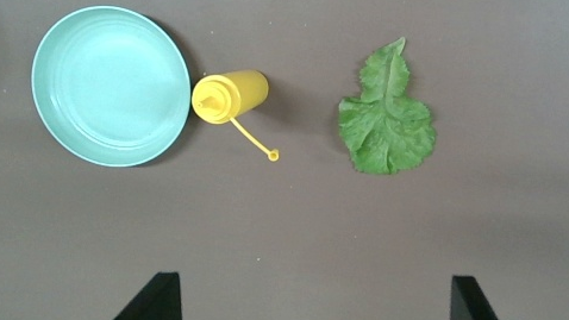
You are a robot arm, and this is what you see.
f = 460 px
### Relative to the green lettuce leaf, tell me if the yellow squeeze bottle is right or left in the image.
left

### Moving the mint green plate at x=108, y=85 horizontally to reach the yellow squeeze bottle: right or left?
right

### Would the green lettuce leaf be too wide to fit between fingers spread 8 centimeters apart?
Yes

